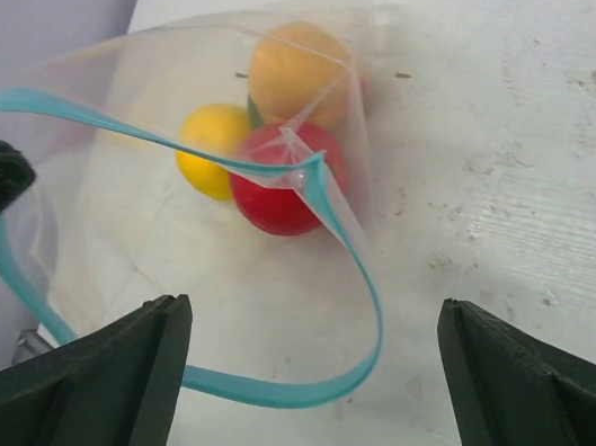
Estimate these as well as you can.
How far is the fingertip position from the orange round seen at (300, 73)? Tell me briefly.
About 238 millimetres straight-line.
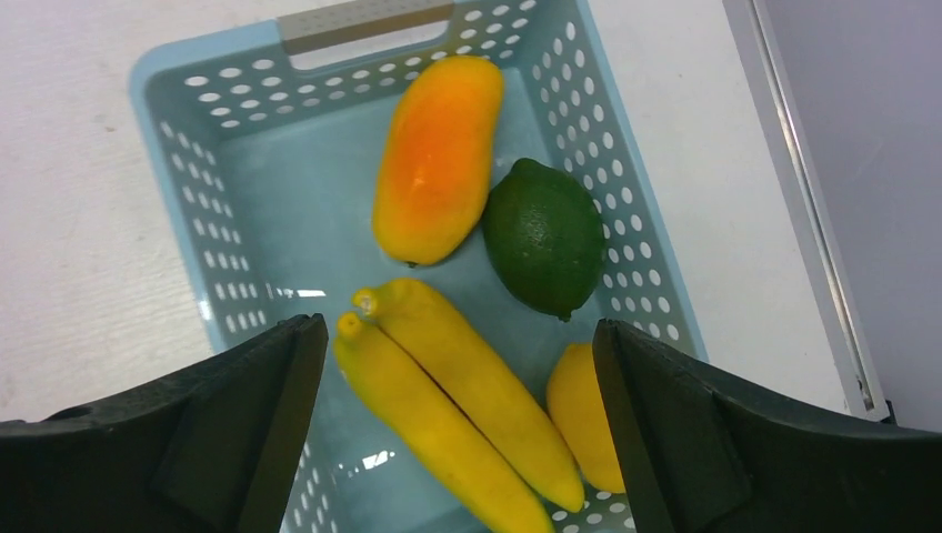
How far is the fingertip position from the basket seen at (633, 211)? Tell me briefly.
About 141 millimetres straight-line.
